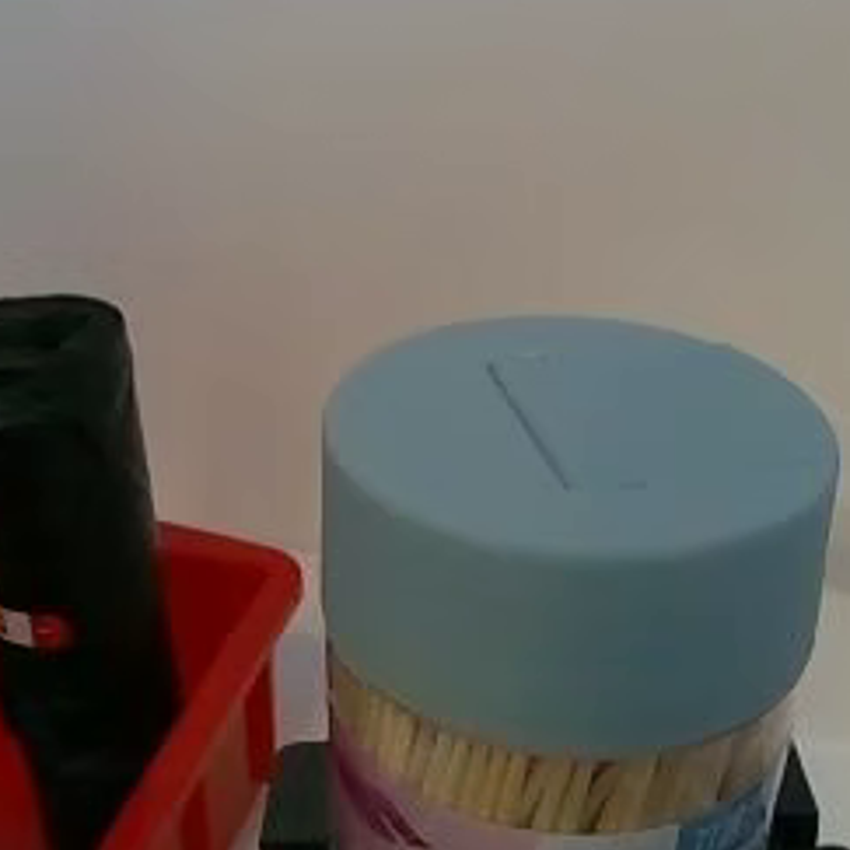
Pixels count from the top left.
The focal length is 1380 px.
Need depth of the pale blue lid at column 571, row 508 from the camera. Measure in cm. Roughly is fine. Just the number.
11
teleop here, will the pale blue lid at column 571, row 508 fit between the pads at 1.8 centimetres open? Reply YES or NO.
NO.
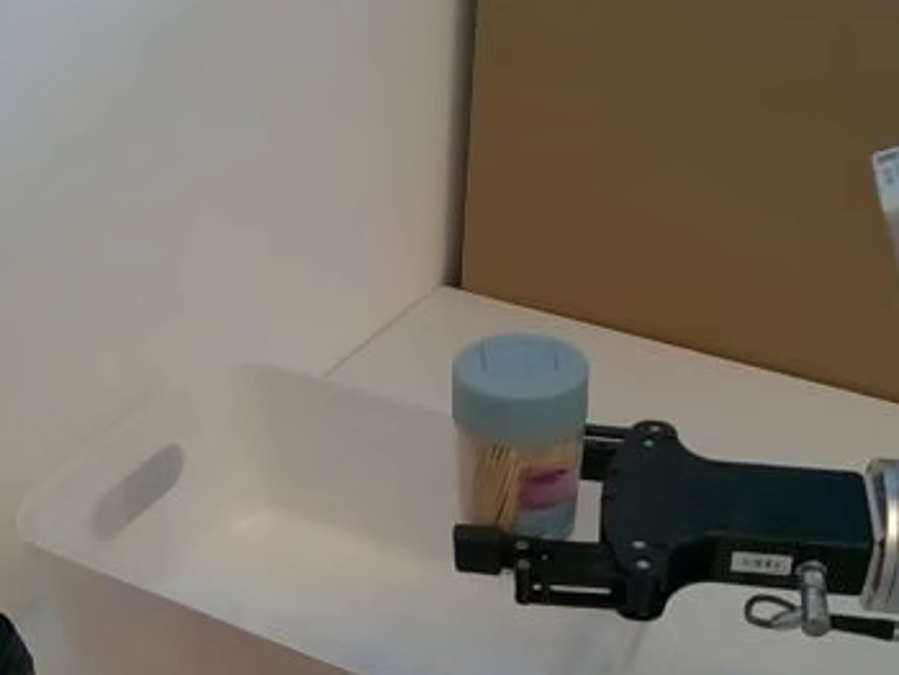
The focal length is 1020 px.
Need depth of the white box at column 245, row 547 from the camera. Measure in cm. Roughly is fine. Just the number.
64
